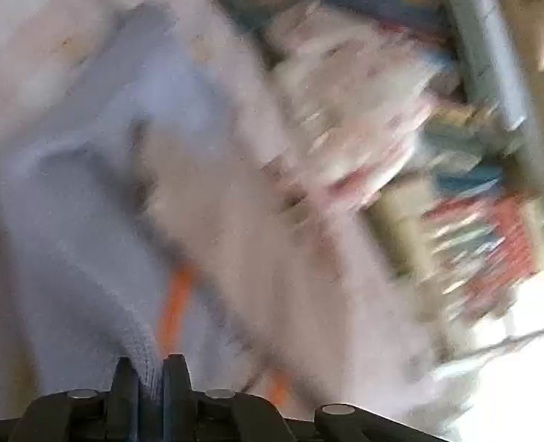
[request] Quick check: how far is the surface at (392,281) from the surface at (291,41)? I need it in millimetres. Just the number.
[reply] 441
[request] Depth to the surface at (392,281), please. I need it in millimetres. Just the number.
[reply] 881
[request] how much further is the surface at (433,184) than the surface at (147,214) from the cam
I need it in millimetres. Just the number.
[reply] 559
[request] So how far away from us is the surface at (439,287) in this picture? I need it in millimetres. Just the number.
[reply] 952
